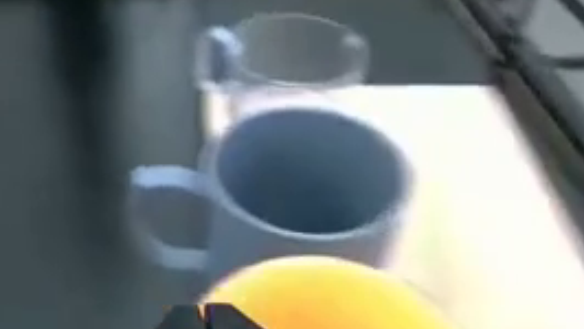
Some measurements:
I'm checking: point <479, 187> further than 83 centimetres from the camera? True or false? False.
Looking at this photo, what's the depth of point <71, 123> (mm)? 527 millimetres.
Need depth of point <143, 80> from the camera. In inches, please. 22.9 inches.
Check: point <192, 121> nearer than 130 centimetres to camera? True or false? True.
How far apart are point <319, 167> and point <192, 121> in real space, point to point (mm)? 223 millimetres.
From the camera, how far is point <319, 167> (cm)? 34.7 centimetres.
